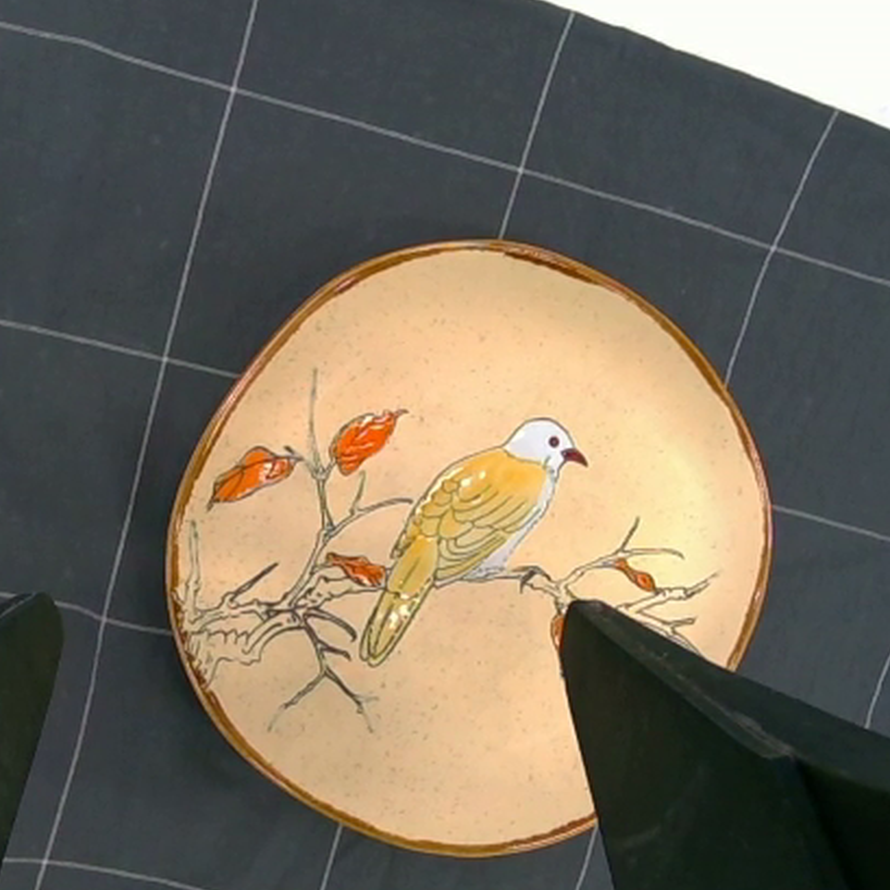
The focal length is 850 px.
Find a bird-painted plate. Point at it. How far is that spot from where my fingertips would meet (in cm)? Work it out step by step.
Where the fingertips would meet: pixel (309, 615), depth ~ 14.9 cm
Bird-painted plate: pixel (471, 538), depth ~ 29.0 cm
Forward = object depth - fingertip depth = 29.0 - 14.9 = 14.1 cm
Right of the fingertips ~ 5.0 cm
Down from the fingertips ~ -1.0 cm
Distance = sqrt(forward**2 + right**2 + down**2) = sqrt(14.1**2 + 5.0**2 + (-1.0)**2) = 15.0 cm
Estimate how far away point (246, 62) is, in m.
0.270
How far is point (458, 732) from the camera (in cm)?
29.6
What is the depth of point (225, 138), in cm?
27.3
